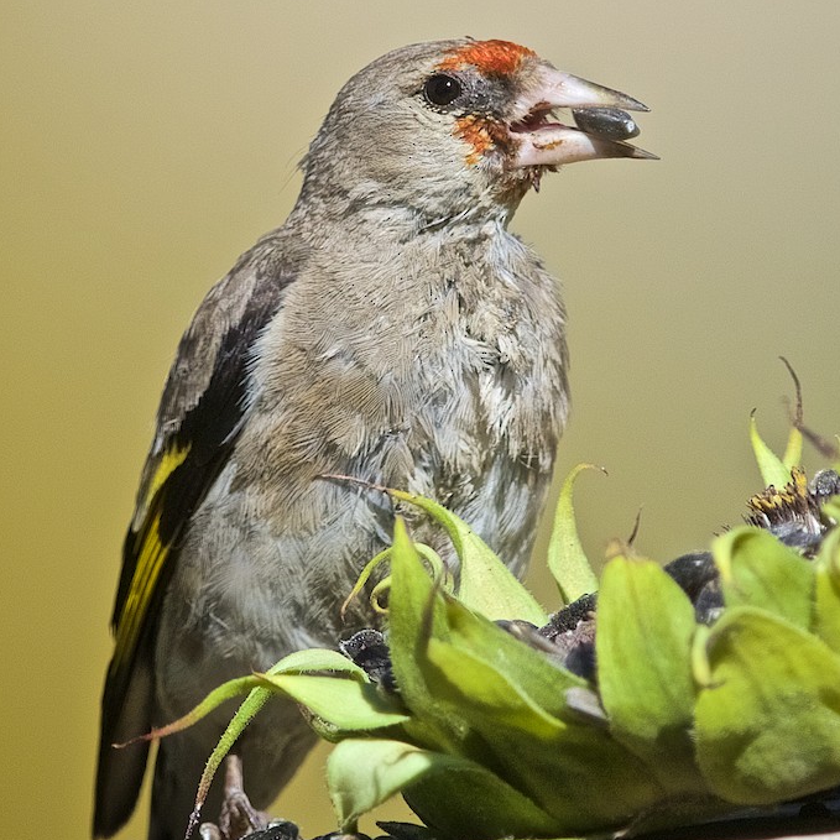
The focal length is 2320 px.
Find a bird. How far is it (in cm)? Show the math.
Position in the image: (348, 401)
Edge pixels: (110, 834), (532, 51)
Apparent size = sqrt((532 - 110)^2 + (834 - 51)^2) = 889 px
Real size ≈ 10.8 cm
Distance from the camera = focal length * real size / apparent size = 2320 * 10.8 / 889 = 28.2 cm
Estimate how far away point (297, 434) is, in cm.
26.9
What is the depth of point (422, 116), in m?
0.289
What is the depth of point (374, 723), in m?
0.179
